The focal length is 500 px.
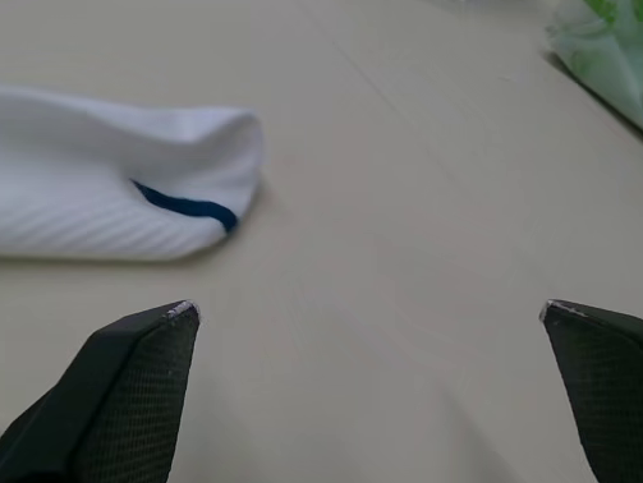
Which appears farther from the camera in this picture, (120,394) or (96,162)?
(96,162)

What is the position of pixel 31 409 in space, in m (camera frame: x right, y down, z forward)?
(-0.038, 0.022, 0.065)

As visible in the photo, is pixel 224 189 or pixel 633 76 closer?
pixel 224 189

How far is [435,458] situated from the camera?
14.2 cm

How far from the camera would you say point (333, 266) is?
18.0cm

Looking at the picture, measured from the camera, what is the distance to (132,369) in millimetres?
70

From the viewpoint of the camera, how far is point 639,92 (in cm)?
31.2

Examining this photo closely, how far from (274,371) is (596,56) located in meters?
0.314

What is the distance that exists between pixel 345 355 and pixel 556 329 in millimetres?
74

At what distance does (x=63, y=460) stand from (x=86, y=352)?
0.019 metres

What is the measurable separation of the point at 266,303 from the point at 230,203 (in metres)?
0.038

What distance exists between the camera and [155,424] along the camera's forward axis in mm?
78

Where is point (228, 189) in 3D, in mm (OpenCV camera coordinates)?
(-32, -18, 176)

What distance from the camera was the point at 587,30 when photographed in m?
0.330

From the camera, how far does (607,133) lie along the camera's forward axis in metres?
0.315

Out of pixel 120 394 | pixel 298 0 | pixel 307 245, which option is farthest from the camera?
pixel 298 0

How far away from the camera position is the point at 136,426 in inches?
2.76

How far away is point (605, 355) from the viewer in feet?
0.259

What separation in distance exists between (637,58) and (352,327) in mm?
279

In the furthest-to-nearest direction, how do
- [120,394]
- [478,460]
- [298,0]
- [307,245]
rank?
[298,0], [307,245], [478,460], [120,394]

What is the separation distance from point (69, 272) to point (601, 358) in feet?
0.458

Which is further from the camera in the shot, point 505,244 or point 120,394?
point 505,244

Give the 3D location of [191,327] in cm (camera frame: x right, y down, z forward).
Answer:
(-2.5, 1.7, 9.7)
